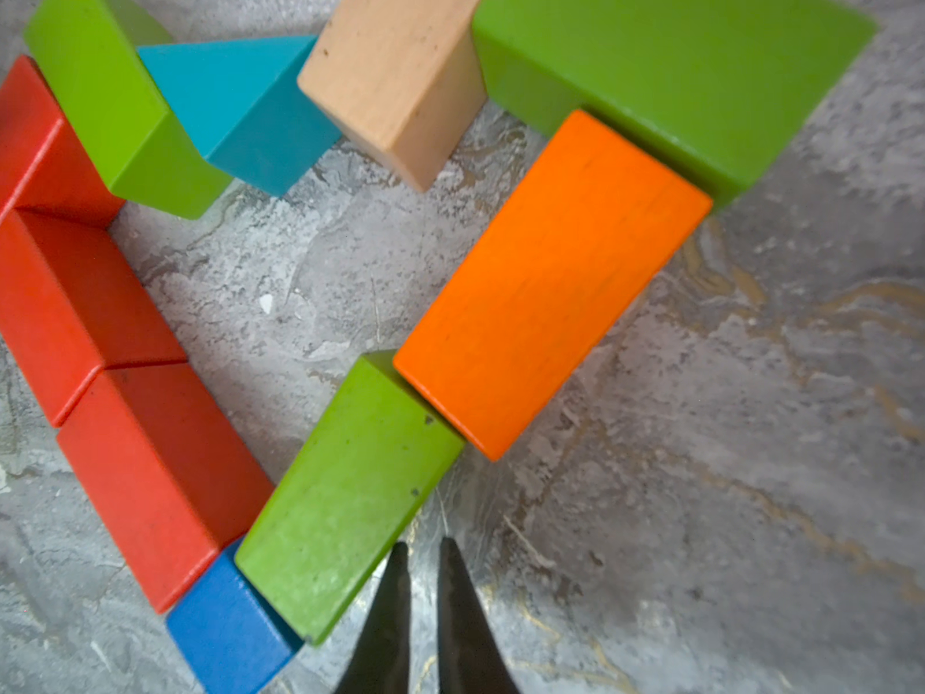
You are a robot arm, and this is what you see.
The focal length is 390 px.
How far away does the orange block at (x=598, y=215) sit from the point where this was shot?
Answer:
0.07 metres
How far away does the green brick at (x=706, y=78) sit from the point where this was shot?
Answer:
0.07 metres
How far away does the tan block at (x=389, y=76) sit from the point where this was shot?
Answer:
0.08 metres
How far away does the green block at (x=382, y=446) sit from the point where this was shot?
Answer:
0.09 metres
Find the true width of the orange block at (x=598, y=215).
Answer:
0.03 metres
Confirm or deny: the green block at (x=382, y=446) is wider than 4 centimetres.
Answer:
no
